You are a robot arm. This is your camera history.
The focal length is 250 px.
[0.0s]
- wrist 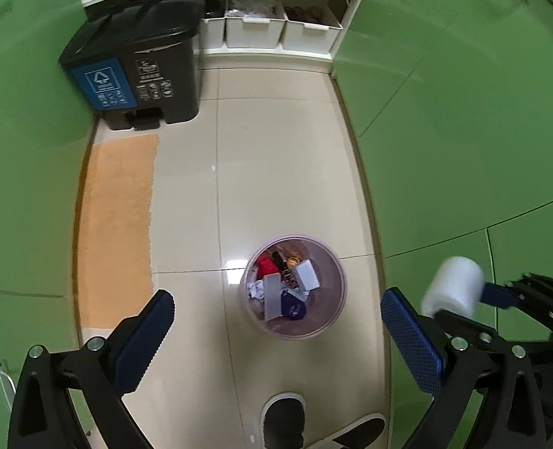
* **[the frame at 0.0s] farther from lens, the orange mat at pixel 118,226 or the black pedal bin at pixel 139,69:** The orange mat
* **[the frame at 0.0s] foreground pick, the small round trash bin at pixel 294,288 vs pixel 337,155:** The small round trash bin at pixel 294,288
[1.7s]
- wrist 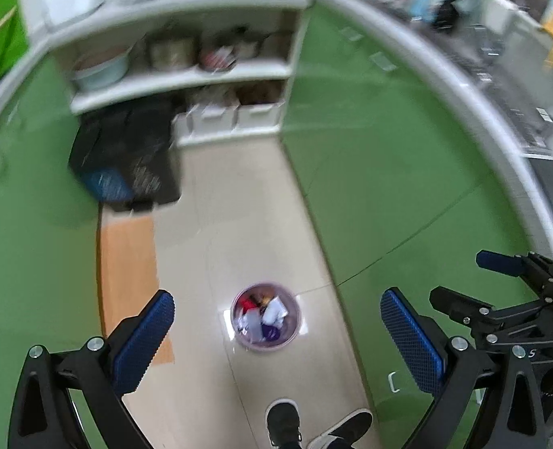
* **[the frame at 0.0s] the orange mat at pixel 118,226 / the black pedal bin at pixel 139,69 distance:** 17.8 in
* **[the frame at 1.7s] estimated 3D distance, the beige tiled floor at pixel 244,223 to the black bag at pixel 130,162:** 20.3 in
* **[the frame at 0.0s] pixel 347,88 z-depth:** 30.5 in
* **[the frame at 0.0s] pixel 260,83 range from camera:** 33.2 in
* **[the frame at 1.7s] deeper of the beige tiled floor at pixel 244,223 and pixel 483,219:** The beige tiled floor at pixel 244,223
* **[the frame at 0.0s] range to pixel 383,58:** 20.9 in
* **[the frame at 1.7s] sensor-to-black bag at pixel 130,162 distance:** 28.4 in
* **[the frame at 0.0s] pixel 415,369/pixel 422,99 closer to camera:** Pixel 415,369
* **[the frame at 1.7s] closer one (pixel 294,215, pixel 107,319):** Pixel 107,319
